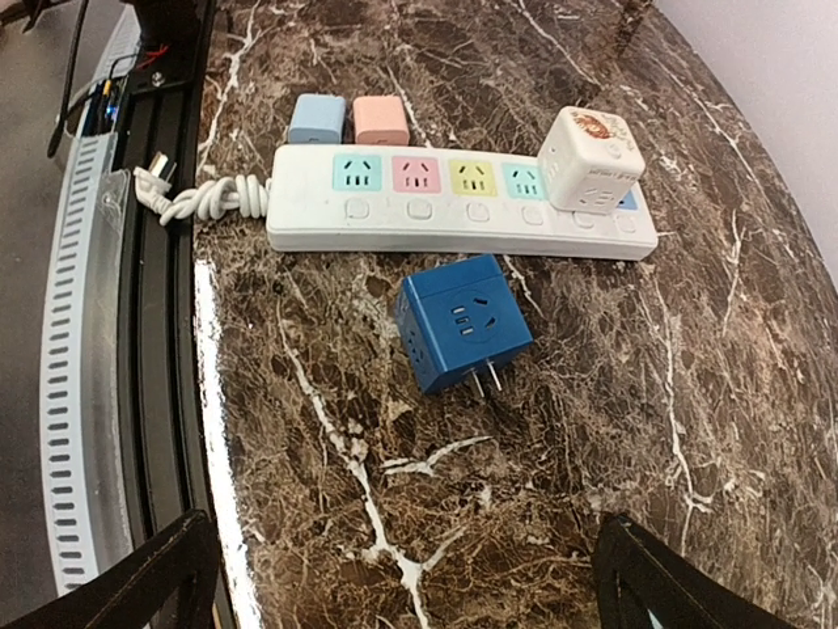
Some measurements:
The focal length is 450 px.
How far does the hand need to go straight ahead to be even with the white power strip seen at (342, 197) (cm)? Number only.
23.8
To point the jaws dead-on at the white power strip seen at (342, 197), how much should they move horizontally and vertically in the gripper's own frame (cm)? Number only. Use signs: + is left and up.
[4.5, 3.3]
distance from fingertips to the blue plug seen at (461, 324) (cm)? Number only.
15.7
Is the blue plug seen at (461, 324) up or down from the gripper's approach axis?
down
